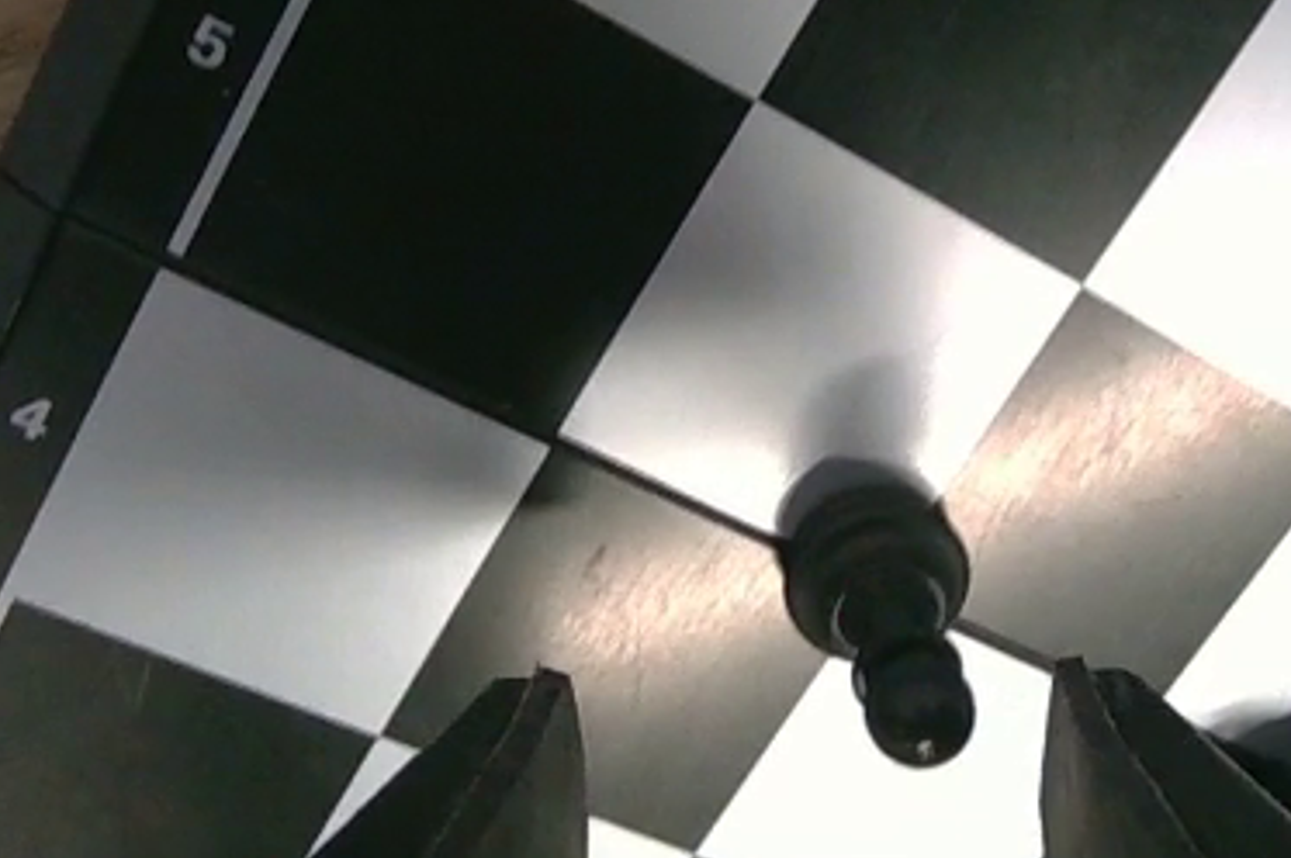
Q1. What's the grasp width for the small black pawn at (877, 572)?
A1. 1.3 centimetres.

Q2. What's the span of the small black pawn at (877, 572) along its longest direction?
[a] 2.2 centimetres [b] 3.7 centimetres
A2. [a] 2.2 centimetres

Q3. Range to the small black pawn at (877, 572)?
[a] 6.3 centimetres [b] 11.4 centimetres [c] 3.5 centimetres [d] 1.9 centimetres
A3. [b] 11.4 centimetres

Q4. Report the depth value at the board.
[a] 10.6 centimetres [b] 22.5 centimetres
A4. [a] 10.6 centimetres

